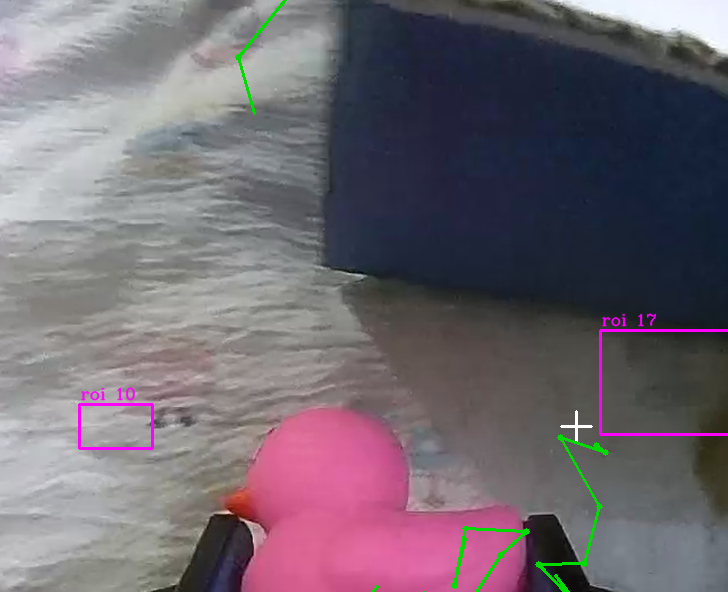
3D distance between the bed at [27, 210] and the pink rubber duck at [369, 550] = 10.4 cm
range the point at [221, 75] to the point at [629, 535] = 13.8 cm
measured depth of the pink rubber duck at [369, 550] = 9.5 cm
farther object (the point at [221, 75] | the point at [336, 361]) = The point at [221, 75]
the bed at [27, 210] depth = 14.1 cm
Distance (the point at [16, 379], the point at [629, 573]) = 13.5 cm
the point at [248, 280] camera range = 14.0 cm
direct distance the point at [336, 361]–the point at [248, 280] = 2.4 cm
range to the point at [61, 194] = 14.3 cm
